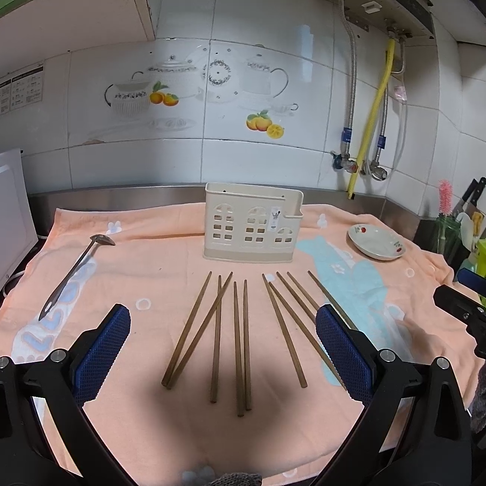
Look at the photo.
Q1. Could you estimate how far the small dish at (x=379, y=243) is from the camera? A rough figure will do. Don't use digits.
A1. Five hundred sixty-seven millimetres

Q2. Ignore everything else; how wide is the cream plastic house-shaped utensil holder? A rough figure will do. Don't use digits.
A2. One hundred eighty-six millimetres

Q3. How far back from the lens is the cream plastic house-shaped utensil holder? A rough figure will do. Don't use digits.
A3. Four hundred twenty-eight millimetres

